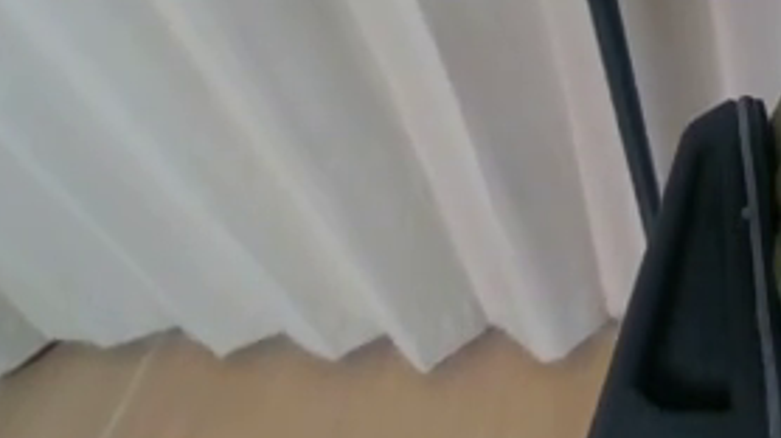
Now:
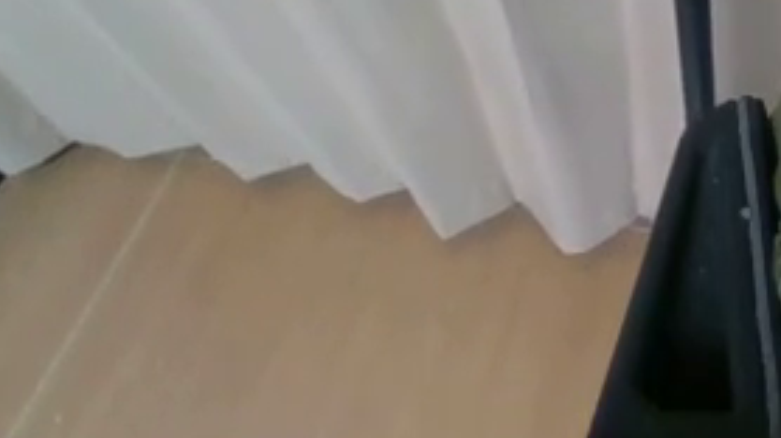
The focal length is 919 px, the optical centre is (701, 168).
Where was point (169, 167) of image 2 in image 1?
[148, 352]
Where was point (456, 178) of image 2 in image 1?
[431, 309]
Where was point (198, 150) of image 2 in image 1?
[176, 331]
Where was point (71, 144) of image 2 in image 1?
[51, 343]
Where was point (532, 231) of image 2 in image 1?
[508, 350]
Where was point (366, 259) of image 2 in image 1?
[349, 404]
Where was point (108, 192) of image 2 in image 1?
[88, 385]
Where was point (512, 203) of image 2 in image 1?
[486, 327]
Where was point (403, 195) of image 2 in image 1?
[379, 341]
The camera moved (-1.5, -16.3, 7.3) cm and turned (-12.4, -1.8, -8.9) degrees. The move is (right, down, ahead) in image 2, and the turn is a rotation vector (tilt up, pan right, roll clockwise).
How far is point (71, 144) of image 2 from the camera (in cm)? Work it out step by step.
Same point in image 1: (51, 343)
Lens distortion: too large to triangulate
Depth ≈ 149.5 cm
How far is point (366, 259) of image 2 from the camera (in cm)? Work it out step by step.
Same point in image 1: (349, 404)
Lens distortion: small
Without the rotation = (349, 404) rotated by (12.4, 1.8, 8.9) degrees = (374, 147)
Disparity in y = 147 − 259 = -112 px
Pixels from centre = 147 − 168 = -21 px
Depth = (focal length × move down − pixels from centre × move ahead) / disparity = (919 × (-16.3) − (-21) × 7.3) / (-112) = (-14979.7 − (-153.3)) / (-112) = -14826.4 / (-112) = 132.4 cm
